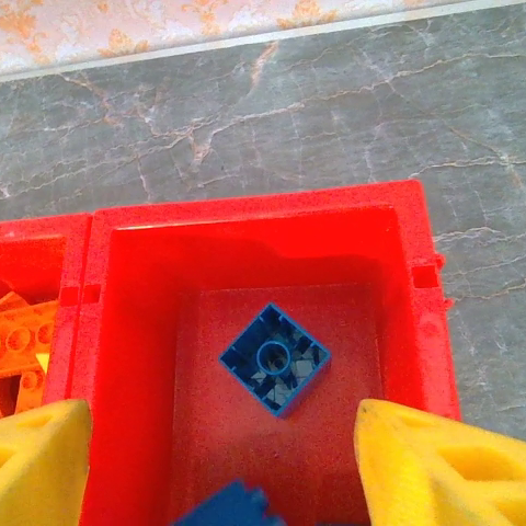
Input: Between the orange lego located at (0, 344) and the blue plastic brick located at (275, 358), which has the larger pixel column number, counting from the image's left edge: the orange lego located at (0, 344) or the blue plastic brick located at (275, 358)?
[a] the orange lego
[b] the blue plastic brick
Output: [b] the blue plastic brick
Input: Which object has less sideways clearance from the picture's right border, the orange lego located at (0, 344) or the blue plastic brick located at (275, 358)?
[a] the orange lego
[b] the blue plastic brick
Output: [b] the blue plastic brick
